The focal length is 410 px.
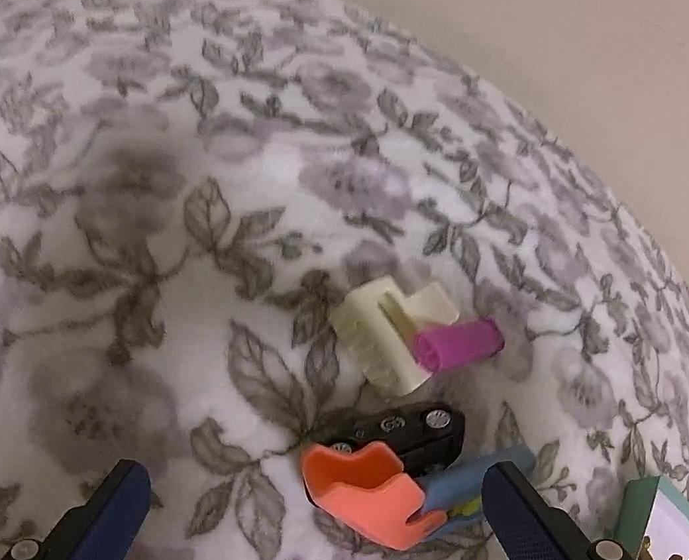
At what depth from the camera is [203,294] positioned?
18.8 cm

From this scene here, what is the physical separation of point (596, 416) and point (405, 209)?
0.20m

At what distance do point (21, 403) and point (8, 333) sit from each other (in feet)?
0.12

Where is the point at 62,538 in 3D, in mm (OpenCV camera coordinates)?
(-60, 52, 57)

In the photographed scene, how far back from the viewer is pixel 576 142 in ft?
1.35

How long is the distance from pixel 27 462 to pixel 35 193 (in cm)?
14.9

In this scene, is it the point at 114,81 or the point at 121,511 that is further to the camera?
the point at 114,81

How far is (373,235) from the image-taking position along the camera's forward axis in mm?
237

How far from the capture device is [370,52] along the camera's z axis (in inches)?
14.16

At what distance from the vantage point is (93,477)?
0.13m

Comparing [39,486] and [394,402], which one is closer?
[39,486]

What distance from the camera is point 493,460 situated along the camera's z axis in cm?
16.3

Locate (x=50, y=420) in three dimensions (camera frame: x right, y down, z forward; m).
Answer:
(-0.128, 0.056, 0.135)

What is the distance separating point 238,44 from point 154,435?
31.6 centimetres

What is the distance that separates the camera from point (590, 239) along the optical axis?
0.33m

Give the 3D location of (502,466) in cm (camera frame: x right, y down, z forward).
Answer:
(4.5, 5.0, 9.9)

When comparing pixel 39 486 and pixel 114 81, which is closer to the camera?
pixel 39 486

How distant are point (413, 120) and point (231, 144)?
0.520 feet

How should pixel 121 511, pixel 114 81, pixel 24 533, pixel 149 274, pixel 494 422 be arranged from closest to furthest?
pixel 121 511, pixel 24 533, pixel 149 274, pixel 494 422, pixel 114 81

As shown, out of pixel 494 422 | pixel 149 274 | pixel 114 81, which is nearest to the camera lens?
pixel 149 274

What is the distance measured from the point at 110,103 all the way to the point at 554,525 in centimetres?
32.0

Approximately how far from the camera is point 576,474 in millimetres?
210

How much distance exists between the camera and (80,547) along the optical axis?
0.187 ft
